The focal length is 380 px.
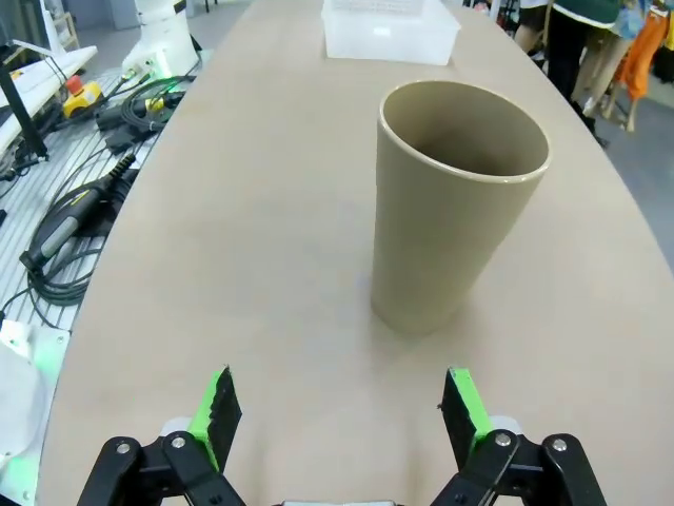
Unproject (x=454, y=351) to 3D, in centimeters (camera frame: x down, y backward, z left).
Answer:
(6.1, -26.5, -8.3)

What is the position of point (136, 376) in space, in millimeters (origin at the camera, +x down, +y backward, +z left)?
(80, -246, 150)

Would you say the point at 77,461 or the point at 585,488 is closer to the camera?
the point at 585,488

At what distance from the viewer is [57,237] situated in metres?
0.448

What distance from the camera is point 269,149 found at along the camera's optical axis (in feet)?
1.298

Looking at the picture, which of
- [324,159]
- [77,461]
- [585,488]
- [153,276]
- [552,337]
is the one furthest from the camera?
[324,159]

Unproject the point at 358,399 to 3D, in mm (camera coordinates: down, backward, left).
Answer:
(87, -244, -13)

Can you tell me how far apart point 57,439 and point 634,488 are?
44.0cm

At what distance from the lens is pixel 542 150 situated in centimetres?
16.3

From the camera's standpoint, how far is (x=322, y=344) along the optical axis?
10.54 inches

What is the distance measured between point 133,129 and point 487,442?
2.555 feet

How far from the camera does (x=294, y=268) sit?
0.305m

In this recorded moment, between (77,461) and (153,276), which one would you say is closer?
(77,461)

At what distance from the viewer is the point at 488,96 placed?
0.184 meters

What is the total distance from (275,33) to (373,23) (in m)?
0.229

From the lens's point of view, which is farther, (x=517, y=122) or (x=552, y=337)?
(x=552, y=337)

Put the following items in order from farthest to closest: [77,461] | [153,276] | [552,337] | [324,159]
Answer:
[324,159], [153,276], [552,337], [77,461]

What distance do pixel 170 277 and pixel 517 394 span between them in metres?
0.287

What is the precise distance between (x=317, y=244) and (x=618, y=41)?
218.4 cm

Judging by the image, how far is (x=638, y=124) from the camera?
2.152 meters

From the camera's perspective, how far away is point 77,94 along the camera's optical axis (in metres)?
0.661

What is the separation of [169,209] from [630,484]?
46.9 cm

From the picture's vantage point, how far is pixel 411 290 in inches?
8.87
